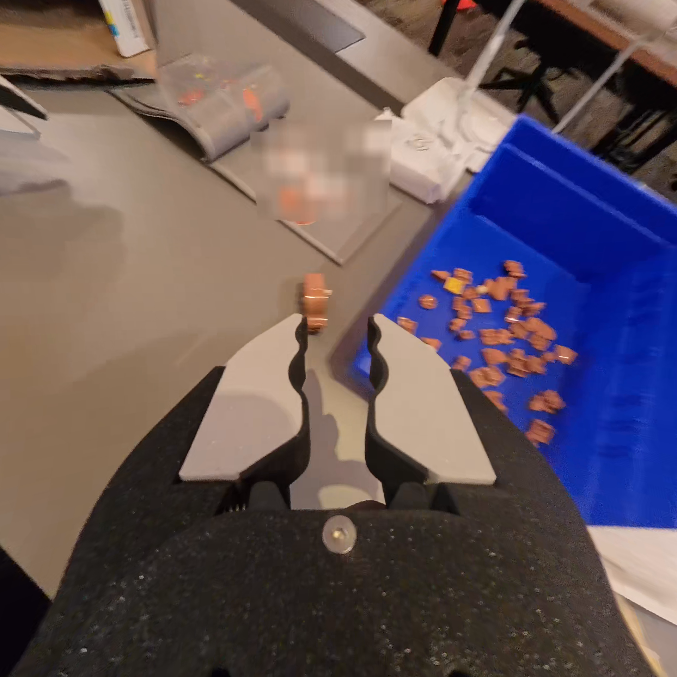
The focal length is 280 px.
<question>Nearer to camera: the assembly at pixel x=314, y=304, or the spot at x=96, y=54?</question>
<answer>assembly at pixel x=314, y=304</answer>
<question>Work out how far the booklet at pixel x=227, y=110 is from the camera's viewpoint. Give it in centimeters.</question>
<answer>29.7</answer>
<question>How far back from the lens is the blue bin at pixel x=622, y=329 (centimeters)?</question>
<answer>27.3</answer>
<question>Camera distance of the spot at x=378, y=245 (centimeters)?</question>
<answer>32.0</answer>
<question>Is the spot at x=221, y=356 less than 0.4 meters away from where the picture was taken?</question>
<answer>yep</answer>
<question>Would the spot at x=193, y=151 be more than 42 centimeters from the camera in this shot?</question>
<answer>nope</answer>
